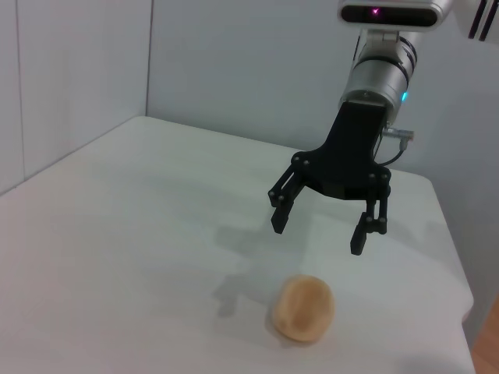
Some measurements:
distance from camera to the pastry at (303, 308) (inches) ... 18.0
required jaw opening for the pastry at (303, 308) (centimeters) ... 5.5
